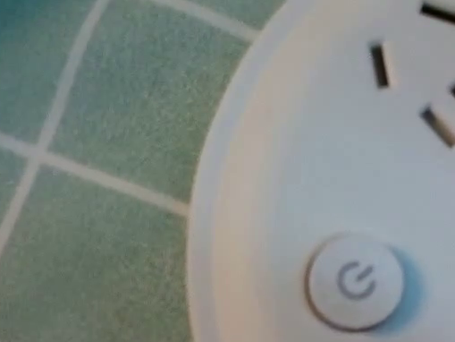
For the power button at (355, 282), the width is 1.5 cm.
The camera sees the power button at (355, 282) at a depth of 12.5 cm.
